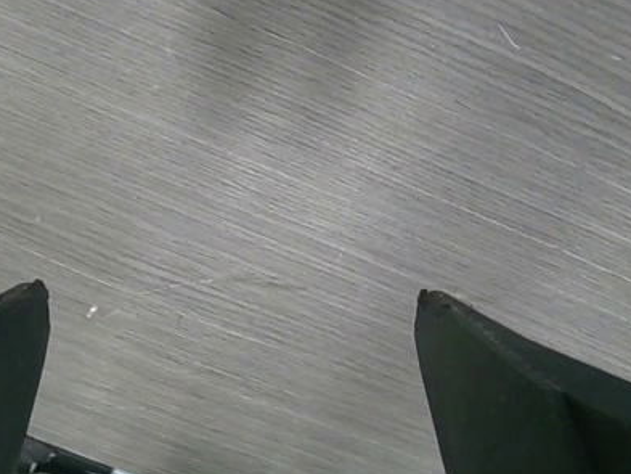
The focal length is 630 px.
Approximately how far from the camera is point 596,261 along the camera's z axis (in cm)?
30.1

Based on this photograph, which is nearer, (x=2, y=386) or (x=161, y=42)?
(x=2, y=386)

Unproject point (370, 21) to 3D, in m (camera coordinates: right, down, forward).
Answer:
(0.021, -0.085, 0.249)

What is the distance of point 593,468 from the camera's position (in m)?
0.079

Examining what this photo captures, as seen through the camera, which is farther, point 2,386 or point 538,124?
point 538,124

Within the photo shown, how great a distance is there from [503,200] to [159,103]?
15.5 cm

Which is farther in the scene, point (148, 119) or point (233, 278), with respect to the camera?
point (233, 278)

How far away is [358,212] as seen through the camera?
0.286 meters

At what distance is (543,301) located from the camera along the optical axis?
309 mm

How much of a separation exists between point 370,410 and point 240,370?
72mm

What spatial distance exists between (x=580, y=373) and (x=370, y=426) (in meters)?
0.255

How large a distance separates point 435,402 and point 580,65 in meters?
0.179

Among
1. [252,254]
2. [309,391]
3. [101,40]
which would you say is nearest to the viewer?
[101,40]

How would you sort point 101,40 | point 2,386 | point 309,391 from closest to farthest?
point 2,386
point 101,40
point 309,391

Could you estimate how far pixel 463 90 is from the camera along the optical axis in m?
0.263

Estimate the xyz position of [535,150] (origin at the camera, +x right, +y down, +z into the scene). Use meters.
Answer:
(0.092, -0.037, 0.276)

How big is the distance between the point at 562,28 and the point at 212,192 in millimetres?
156

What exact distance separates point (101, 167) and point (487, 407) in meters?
0.212

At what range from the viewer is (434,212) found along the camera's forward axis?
287 mm

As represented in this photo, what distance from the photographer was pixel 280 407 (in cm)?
33.3

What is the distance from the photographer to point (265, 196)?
281mm

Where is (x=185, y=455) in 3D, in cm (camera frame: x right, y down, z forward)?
(-7.3, 12.2, 34.7)

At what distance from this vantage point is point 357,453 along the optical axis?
0.348 meters
